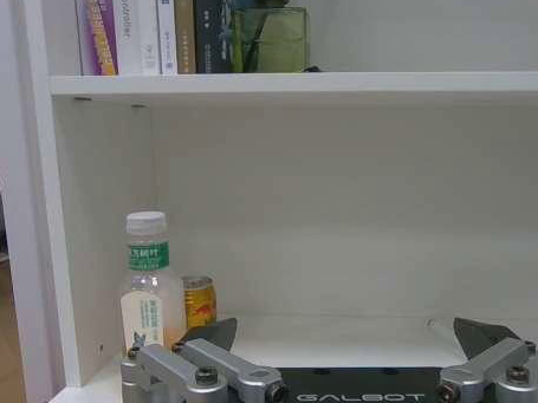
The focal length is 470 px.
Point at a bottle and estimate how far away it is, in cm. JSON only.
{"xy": [150, 290], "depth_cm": 48.1}
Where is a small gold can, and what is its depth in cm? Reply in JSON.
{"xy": [200, 309], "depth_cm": 60.8}
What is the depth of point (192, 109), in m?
0.700
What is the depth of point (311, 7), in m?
0.667
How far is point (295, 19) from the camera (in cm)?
55.1
